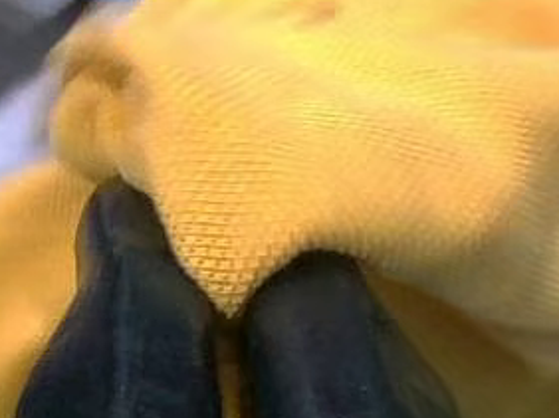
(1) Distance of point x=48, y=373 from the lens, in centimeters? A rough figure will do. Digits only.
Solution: 6
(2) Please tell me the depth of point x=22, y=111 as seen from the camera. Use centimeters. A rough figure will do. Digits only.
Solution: 97
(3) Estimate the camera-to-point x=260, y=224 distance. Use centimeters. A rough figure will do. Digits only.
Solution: 7
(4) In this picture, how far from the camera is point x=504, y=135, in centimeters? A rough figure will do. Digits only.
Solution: 10
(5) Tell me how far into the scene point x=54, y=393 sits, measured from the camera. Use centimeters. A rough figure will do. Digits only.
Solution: 6
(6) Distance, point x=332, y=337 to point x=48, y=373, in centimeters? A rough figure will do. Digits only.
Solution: 2
